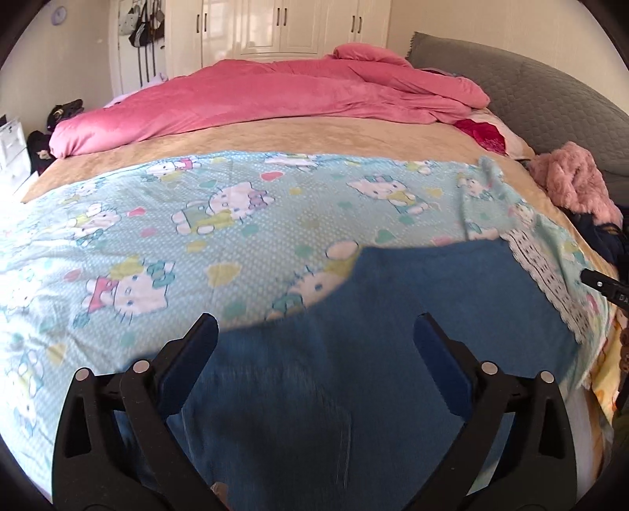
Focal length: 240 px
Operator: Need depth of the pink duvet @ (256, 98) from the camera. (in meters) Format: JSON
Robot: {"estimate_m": 0.561}
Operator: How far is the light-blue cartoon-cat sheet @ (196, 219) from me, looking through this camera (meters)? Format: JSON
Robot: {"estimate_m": 0.276}
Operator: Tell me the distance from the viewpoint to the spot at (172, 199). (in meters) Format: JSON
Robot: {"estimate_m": 0.303}
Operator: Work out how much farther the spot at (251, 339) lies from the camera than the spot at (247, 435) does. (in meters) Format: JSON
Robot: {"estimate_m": 0.051}
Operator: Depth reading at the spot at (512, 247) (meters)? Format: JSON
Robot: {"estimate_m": 0.260}
